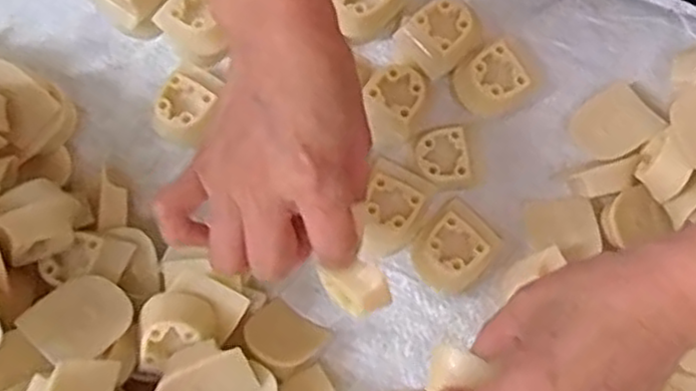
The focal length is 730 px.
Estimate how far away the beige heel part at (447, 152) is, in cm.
43.3
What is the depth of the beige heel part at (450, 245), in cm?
41.5
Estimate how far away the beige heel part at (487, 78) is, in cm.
43.0
